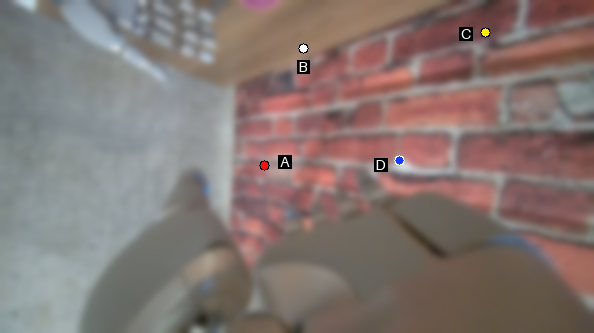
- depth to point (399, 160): 436 millimetres
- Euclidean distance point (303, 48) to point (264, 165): 376 millimetres
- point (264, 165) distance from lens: 765 millimetres
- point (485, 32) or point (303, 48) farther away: Point (303, 48)
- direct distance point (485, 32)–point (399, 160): 238 millimetres
